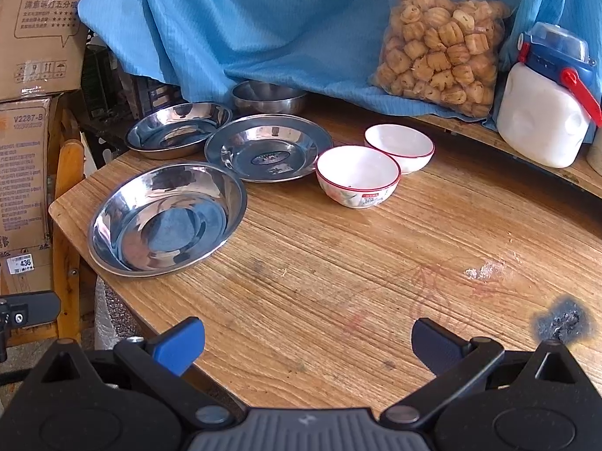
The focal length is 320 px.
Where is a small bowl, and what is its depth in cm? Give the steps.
Position in the image: (358, 176)
Endpoints: (317, 161), (394, 190)
Span in the image = sqrt((394 - 317)^2 + (190 - 161)^2) = 82 px
Actual span: about 8.4 cm
Distance from the camera = focal length * actual span / span in the image = 320 * 8.4 / 82 = 32.8 cm
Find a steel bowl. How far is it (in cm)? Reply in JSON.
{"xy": [171, 215], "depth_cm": 31.1}
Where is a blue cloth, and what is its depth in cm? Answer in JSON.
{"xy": [195, 14], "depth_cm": 38.7}
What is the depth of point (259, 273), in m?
0.27
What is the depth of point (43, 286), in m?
0.48
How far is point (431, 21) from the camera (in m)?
0.29
